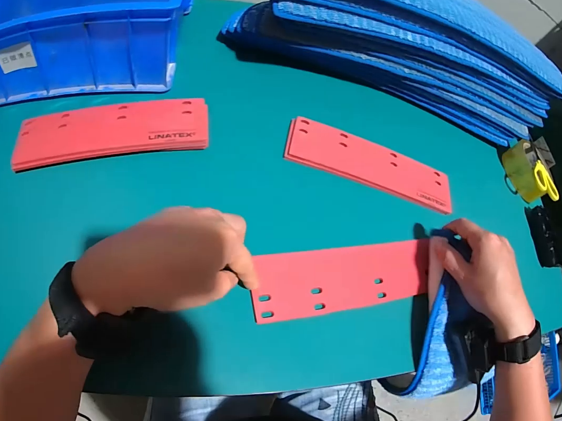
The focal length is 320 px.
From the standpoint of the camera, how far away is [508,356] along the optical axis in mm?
223

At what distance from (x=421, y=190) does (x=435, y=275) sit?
4.54 inches

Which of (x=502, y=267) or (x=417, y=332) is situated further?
(x=417, y=332)

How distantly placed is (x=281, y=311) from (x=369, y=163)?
20.4cm

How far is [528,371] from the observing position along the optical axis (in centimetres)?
20.8

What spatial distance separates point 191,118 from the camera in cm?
32.9

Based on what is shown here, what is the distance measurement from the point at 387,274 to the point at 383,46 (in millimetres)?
293

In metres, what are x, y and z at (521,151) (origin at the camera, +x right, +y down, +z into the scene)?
(0.430, -0.124, 0.460)

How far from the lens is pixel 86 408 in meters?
0.731

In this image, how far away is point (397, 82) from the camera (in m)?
0.428

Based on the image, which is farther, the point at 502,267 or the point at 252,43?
the point at 252,43

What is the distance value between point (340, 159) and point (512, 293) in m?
0.232

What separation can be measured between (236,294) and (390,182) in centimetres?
22.2

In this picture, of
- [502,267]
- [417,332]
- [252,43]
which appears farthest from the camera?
[252,43]

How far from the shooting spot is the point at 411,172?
39.0 cm

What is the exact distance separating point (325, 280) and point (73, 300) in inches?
8.79

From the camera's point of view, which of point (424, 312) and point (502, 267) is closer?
point (502, 267)

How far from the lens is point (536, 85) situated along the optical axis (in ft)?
1.280

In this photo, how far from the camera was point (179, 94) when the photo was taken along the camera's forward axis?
36.2 cm

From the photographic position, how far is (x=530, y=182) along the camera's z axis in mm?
445

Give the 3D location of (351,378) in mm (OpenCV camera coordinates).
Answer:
(70, 162, 279)

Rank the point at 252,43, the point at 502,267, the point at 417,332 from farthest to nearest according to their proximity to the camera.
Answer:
the point at 252,43 → the point at 417,332 → the point at 502,267

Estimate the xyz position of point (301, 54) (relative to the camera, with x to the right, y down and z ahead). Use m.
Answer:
(0.026, -0.207, 0.393)
